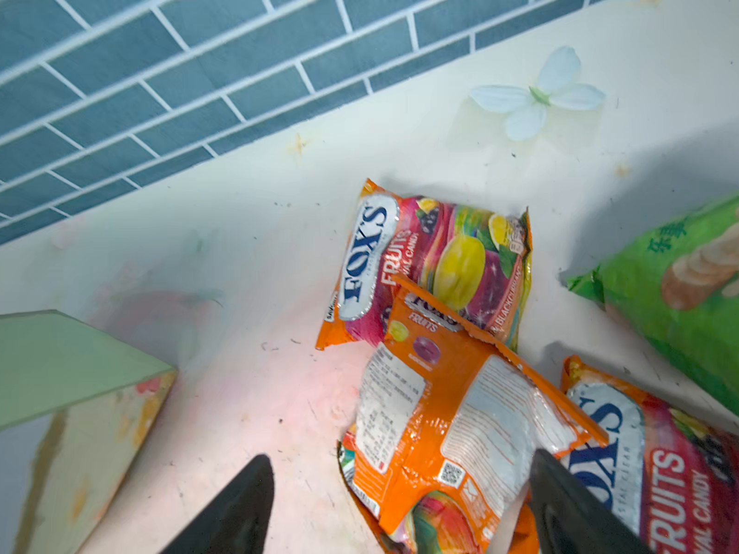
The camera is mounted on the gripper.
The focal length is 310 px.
Prompt: If I put my fingers on the right side of the green packet at (736, 297), from the camera's view, are they between the green packet at (736, 297) and the fruit-candy packet at (429, 268)?
Response: no

Prompt: With +z pointing forward from the camera, does the fruit-candy packet at (429, 268) have the greater z coordinate compared with the green packet at (736, 297)?
Response: yes

Prompt: If a lamp at the camera lit two equally pale objects, which would get less light, the green packet at (736, 297) or the fruit-candy packet at (429, 268)?
Response: the fruit-candy packet

Prompt: If the green packet at (736, 297) drifted to the right in the image, would it gain clearance from the orange packet at (449, 421)?
Response: yes

